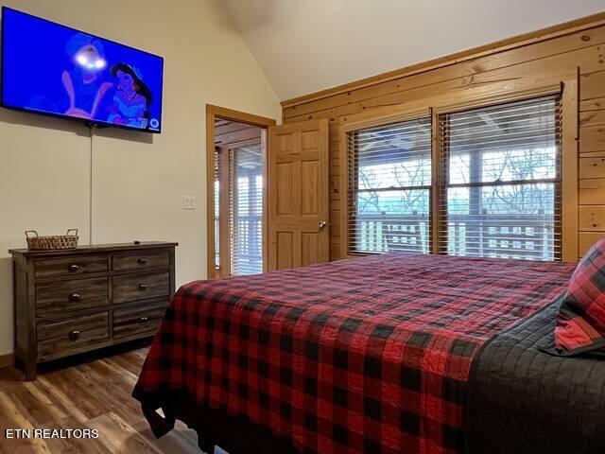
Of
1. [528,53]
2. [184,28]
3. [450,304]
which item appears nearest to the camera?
[450,304]

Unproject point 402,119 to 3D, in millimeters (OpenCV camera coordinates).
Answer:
(930, -1000, 3701)

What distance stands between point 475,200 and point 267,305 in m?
2.60

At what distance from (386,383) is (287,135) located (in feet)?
12.2

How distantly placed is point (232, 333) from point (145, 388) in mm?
521

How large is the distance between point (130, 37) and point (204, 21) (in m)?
0.84

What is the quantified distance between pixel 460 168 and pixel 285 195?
1856 mm

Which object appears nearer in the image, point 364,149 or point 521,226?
point 521,226

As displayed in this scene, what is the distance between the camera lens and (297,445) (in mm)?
1111

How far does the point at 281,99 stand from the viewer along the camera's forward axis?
15.3 feet

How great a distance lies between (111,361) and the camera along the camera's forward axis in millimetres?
2756

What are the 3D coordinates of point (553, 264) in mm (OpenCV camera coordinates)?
(1448, 215, 2291)

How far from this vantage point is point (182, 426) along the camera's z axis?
191 cm

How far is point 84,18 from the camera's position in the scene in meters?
3.06

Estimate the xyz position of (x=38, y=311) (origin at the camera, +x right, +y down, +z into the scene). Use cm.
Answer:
(-164, 52, 246)

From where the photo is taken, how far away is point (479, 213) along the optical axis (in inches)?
130

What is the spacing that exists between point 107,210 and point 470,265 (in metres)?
2.70

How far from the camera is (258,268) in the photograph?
567 centimetres

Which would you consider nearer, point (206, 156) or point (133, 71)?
point (133, 71)

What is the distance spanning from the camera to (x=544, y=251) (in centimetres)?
300

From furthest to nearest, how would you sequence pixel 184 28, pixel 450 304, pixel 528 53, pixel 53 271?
pixel 184 28, pixel 528 53, pixel 53 271, pixel 450 304

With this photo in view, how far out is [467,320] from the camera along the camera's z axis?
1.06m

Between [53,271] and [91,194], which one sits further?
[91,194]
